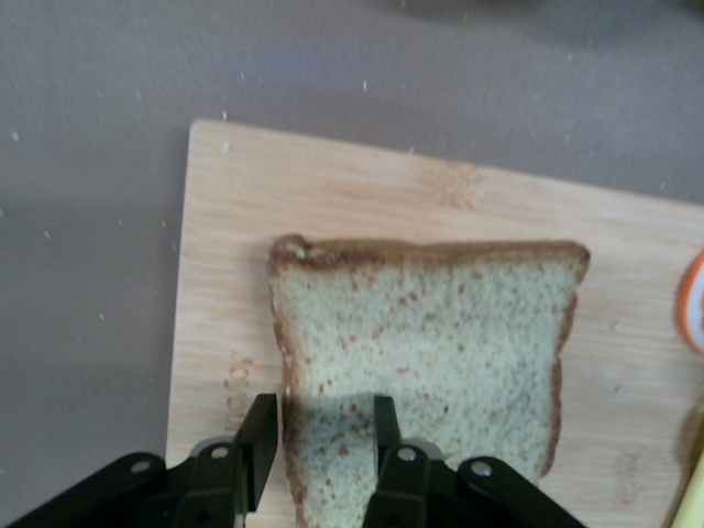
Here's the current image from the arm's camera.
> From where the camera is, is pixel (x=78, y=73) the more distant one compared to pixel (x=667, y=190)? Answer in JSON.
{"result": false}
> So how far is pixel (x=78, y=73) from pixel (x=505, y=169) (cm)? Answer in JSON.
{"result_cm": 16.7}
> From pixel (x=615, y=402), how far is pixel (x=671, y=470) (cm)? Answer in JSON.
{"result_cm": 5.1}
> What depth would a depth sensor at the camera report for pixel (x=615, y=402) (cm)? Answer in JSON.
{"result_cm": 18.9}
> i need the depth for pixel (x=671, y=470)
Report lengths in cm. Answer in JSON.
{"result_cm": 20.1}
